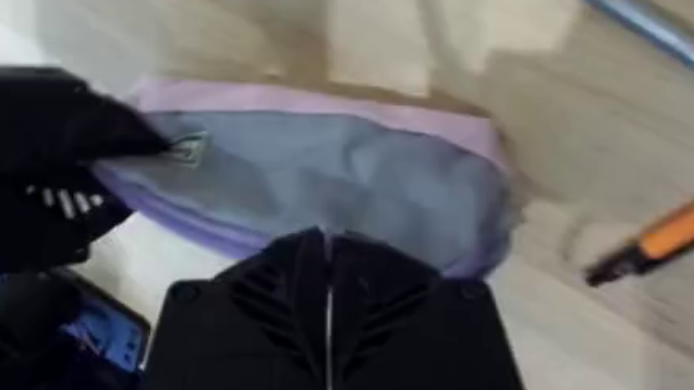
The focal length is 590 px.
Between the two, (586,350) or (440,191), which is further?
(586,350)

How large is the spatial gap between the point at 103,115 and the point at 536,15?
193 millimetres

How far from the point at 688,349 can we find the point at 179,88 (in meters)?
0.30

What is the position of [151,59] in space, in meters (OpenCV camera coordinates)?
(-0.116, -0.080, 0.344)

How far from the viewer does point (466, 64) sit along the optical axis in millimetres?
275

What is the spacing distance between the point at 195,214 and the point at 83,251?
0.06 meters

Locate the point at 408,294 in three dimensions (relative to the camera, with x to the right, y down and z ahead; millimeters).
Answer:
(16, 26, 153)

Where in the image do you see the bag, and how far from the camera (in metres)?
(349,167), 0.255 metres

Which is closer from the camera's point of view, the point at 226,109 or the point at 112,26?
the point at 226,109

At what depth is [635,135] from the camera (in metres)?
0.26

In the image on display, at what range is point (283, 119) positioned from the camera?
28.0cm

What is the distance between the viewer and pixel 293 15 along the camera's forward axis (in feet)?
0.97

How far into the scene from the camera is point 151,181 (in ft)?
0.85

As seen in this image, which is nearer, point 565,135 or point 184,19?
point 565,135

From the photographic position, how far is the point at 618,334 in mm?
313

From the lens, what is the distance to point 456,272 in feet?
0.77

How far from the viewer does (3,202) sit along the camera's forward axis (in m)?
0.24

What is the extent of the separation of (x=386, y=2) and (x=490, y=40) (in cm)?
5.1
